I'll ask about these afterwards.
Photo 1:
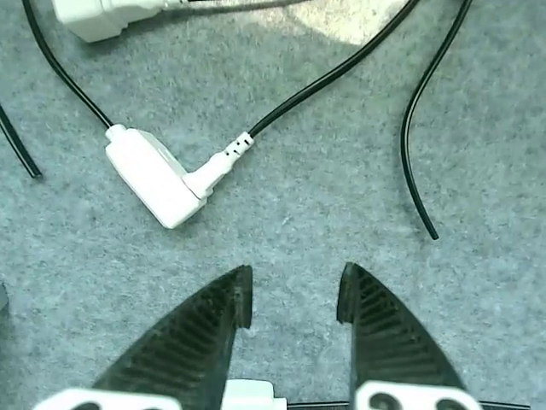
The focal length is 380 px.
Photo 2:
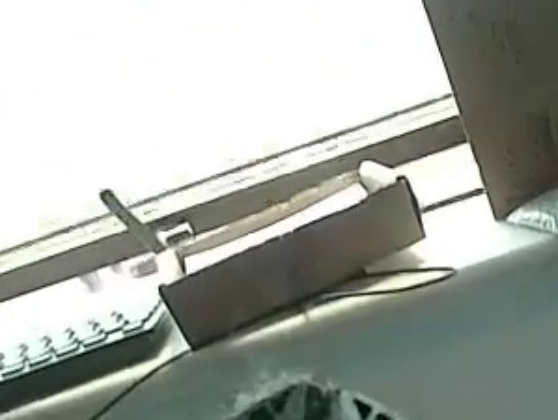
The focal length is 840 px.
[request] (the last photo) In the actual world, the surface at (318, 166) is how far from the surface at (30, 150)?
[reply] 12.5 in
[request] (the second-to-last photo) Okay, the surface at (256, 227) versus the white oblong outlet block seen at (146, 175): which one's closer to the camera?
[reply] the white oblong outlet block seen at (146, 175)
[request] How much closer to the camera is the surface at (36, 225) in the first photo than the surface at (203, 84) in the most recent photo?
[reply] 26.8 in
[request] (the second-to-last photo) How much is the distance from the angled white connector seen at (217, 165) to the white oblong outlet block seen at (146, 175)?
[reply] 1.3 in
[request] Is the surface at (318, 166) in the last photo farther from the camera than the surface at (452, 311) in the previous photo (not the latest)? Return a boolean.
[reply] true
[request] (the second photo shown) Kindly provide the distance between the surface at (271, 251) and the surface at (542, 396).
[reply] 8.6 in
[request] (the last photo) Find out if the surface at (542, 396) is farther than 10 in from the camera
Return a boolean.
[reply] true
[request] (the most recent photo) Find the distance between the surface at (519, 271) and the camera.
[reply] 21.2 in
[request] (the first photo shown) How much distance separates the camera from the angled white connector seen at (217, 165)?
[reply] 7.3 in
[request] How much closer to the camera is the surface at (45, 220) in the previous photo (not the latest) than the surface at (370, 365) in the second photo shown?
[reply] 14.5 in
